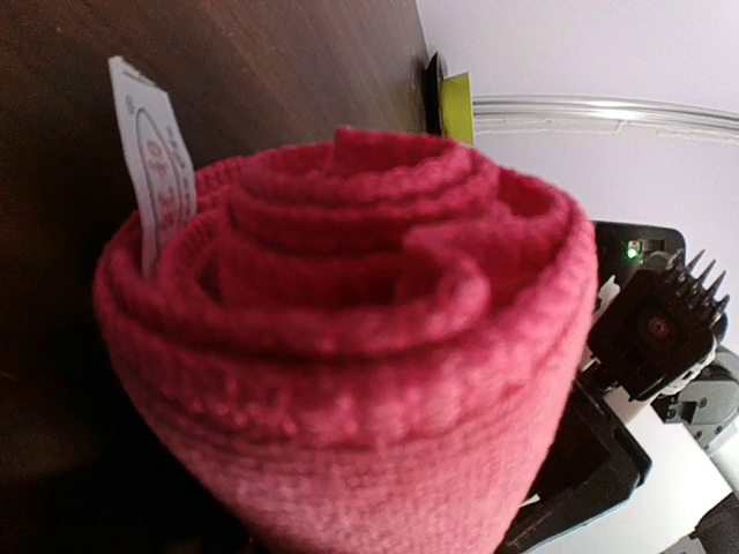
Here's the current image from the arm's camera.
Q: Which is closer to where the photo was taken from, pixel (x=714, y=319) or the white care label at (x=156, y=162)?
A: The white care label at (x=156, y=162).
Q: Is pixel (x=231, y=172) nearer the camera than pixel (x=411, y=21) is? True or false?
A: True.
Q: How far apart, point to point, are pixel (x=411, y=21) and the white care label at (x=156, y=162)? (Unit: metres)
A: 0.441 m.
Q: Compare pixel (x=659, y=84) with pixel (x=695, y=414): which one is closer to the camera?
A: Pixel (x=695, y=414).
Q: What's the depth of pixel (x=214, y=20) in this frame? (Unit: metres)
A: 0.071 m.
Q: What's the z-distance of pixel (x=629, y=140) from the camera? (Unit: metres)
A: 0.579 m.
